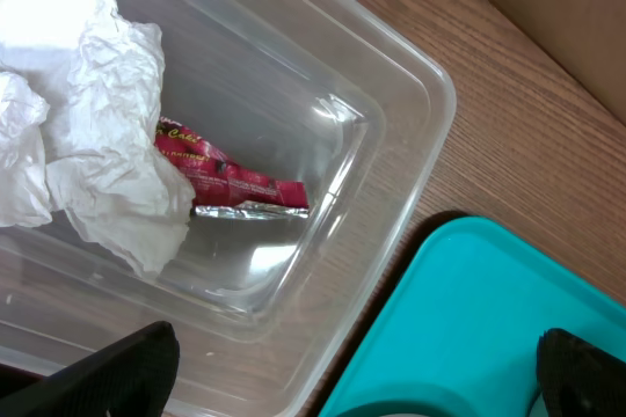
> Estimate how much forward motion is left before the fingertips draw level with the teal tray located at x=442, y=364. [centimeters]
15.2 centimeters in the pointing direction.
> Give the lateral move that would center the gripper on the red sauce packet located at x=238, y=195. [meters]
I'd say 0.070 meters to the left.
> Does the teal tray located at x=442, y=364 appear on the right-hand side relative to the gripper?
yes
